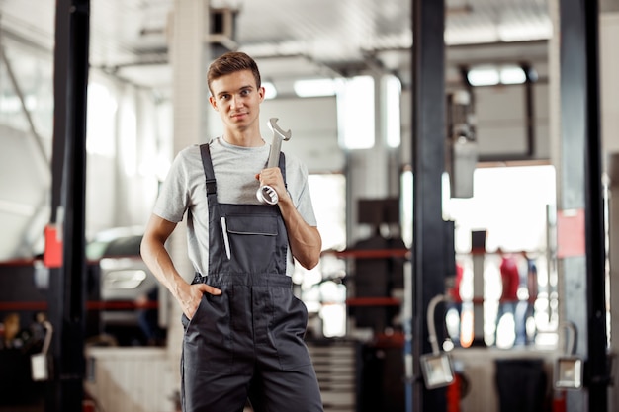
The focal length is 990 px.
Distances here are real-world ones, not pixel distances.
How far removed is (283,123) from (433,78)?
2.10 m

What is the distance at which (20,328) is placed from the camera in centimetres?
1009

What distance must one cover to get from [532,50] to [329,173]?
3659mm

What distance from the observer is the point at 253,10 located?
39.4 feet

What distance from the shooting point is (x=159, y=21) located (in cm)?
1247

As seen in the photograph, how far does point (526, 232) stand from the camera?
15102mm

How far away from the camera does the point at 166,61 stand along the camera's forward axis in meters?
14.6

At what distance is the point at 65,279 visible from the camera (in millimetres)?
4344

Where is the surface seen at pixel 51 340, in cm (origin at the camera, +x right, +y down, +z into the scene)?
(-114, 60, 438)

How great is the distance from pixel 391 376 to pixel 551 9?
468cm

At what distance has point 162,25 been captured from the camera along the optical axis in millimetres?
12680

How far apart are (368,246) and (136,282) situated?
382 cm

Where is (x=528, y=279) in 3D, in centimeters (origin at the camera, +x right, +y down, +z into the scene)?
(273, 91, 1228)

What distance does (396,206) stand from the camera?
37.1ft

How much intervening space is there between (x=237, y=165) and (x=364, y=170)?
13322 millimetres

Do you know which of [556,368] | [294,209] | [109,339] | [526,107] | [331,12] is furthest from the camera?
[526,107]

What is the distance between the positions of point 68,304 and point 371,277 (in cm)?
674

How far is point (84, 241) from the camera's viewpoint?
439 centimetres

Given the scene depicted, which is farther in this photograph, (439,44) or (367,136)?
(367,136)

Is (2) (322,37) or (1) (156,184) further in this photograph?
(1) (156,184)

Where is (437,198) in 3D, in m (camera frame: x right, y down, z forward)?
(0.54, -0.03, 4.12)

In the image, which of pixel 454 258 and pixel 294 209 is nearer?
pixel 294 209

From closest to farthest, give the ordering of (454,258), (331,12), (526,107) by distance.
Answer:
1. (454,258)
2. (331,12)
3. (526,107)
